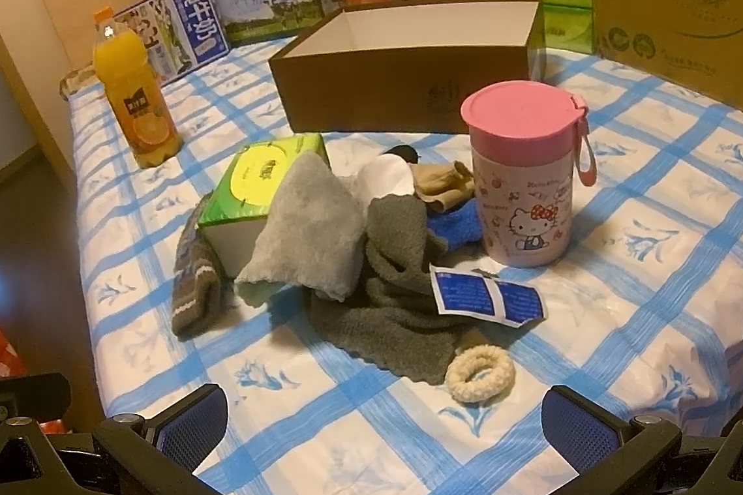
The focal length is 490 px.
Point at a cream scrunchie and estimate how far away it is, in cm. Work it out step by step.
Pixel: (481, 374)
Edges: (445, 386), (513, 362)
Apparent size = √((513 - 445)² + (386 - 362)²) = 72 px
Actual size ≈ 5.1 cm
Distance = focal length × actual size / apparent size = 490 × 5.1 / 72 = 34.7 cm
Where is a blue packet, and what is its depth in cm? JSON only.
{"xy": [484, 298], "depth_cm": 35.1}
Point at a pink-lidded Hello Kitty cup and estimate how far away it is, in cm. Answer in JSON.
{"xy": [523, 174], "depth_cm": 34.9}
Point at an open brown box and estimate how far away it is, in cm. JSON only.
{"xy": [409, 66], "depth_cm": 54.0}
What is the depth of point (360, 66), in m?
0.56
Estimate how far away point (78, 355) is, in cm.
123.1
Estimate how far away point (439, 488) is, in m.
0.29
